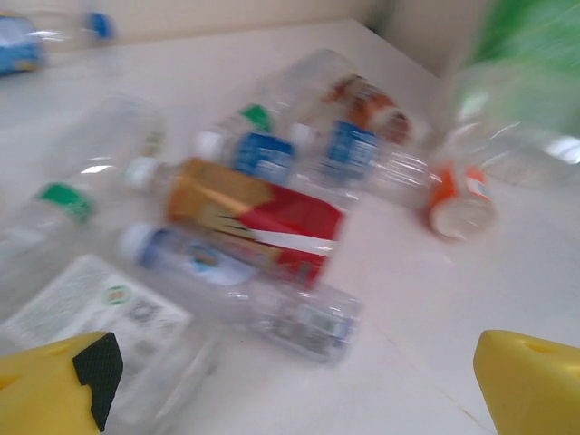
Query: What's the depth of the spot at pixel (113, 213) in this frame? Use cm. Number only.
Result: 31.7
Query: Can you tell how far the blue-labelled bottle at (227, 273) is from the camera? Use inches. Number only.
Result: 11.8
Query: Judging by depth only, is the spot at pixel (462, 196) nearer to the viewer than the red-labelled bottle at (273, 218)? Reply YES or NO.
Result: NO
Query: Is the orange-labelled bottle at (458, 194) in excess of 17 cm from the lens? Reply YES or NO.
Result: YES
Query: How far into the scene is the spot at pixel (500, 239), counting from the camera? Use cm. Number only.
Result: 39.8
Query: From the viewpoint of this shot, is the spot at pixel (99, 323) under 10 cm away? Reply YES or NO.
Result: NO
